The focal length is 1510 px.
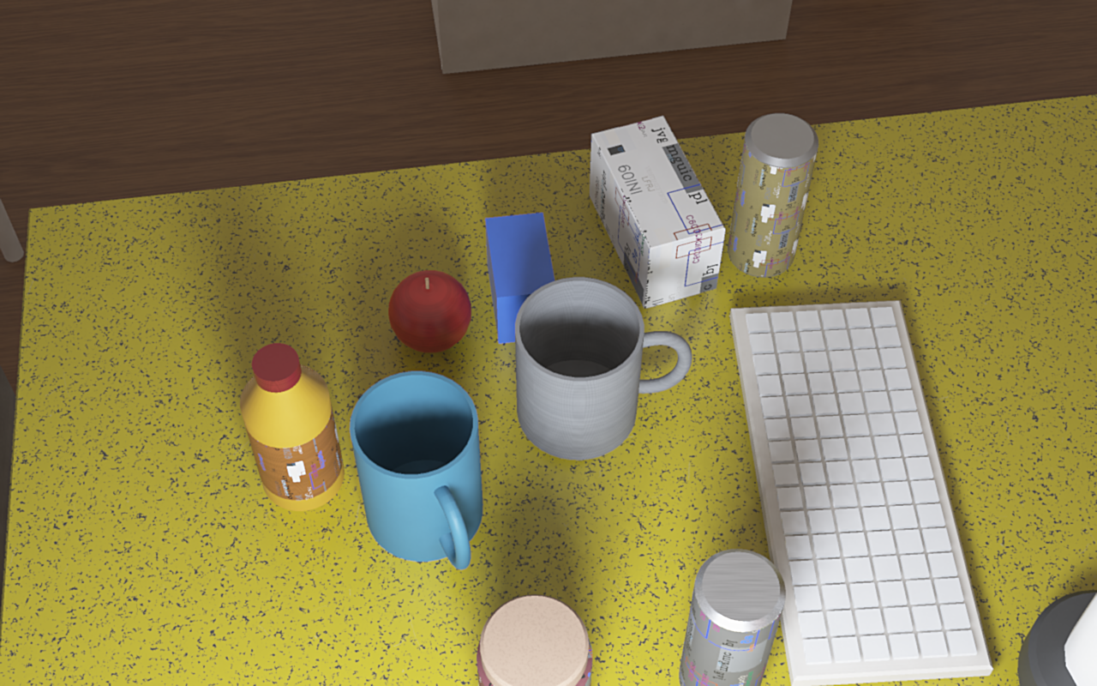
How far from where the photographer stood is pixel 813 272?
118.4 centimetres

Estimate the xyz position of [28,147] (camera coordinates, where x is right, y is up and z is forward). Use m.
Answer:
(-0.819, 0.309, 2.379)

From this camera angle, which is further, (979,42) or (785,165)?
(979,42)

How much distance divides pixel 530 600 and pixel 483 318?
1.053 ft

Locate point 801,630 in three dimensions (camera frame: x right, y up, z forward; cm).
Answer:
(16.5, -18.8, 98.6)

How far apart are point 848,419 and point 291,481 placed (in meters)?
0.396

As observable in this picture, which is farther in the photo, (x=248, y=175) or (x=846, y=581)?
(x=248, y=175)

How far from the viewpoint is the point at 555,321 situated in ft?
3.556

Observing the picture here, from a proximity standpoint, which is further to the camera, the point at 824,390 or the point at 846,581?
the point at 824,390

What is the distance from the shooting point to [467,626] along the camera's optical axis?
1005 mm

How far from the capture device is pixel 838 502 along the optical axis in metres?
1.043

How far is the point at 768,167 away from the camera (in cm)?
107.7

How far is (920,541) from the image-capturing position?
3.363 feet

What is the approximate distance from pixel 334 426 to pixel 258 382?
0.261ft

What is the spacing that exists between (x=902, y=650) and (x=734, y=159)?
45.3 cm

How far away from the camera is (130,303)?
3.816 ft

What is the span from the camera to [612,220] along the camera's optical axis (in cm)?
118.2
